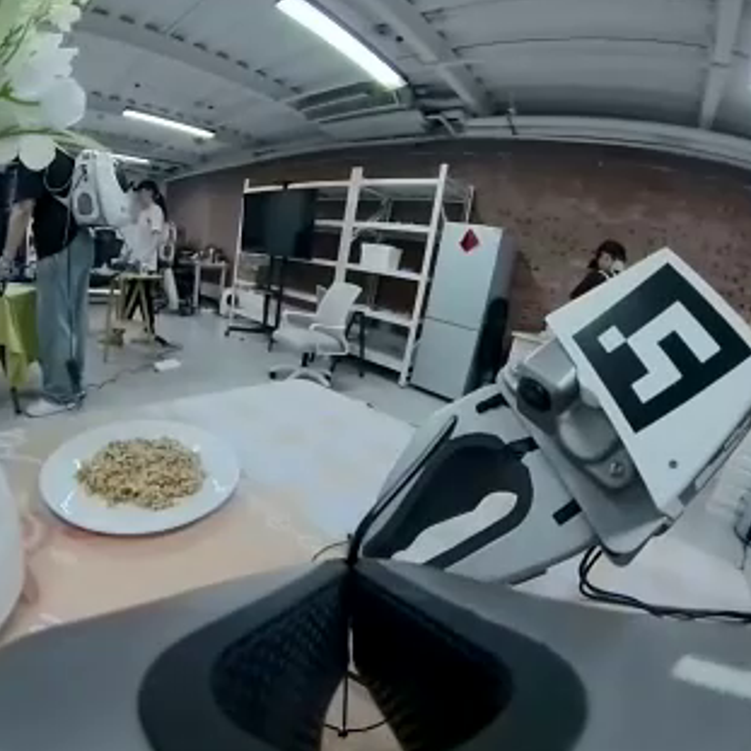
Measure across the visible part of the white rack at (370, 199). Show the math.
True size ≈ 158.4 cm
Edge pixels: (331, 277), (459, 181)
Apparent size = sqrt((459 - 331)^2 + (277 - 181)^2) = 160 px
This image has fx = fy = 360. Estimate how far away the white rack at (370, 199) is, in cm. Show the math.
Depth = focal length * true size / apparent size = 360 * 158.4 / 160 = 356.4 cm
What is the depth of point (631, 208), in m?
2.43
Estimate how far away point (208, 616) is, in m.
0.07
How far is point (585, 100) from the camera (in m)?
2.36
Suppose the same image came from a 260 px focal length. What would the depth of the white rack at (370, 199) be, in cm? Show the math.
Depth = focal length * true size / apparent size = 260 * 158.4 / 160 = 257.4 cm
